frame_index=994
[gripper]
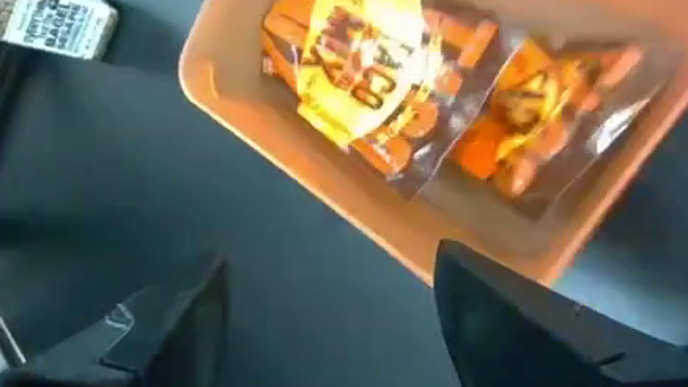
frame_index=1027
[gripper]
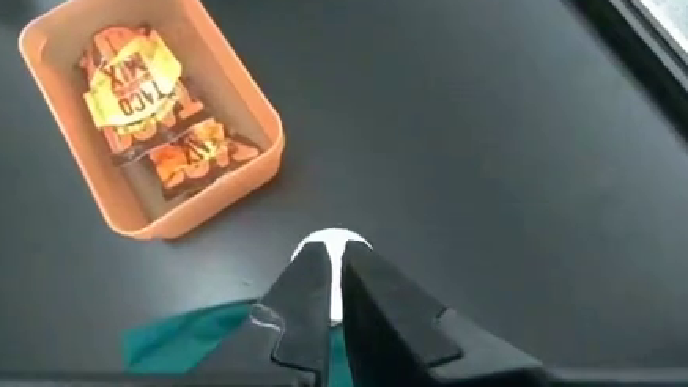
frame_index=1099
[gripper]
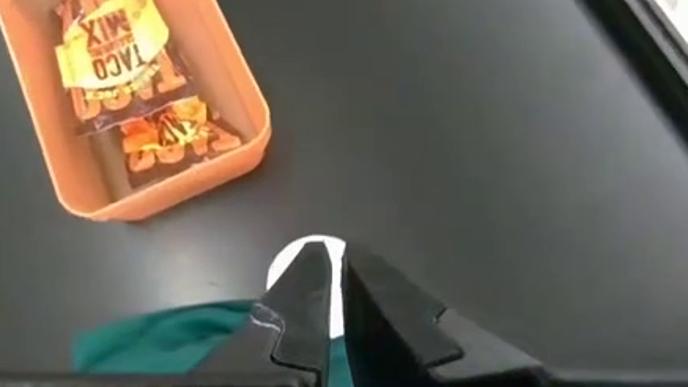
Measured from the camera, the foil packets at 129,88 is 31.4 cm away.
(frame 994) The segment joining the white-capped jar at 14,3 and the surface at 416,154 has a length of 26.5 cm.
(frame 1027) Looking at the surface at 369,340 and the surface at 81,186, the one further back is the surface at 81,186.
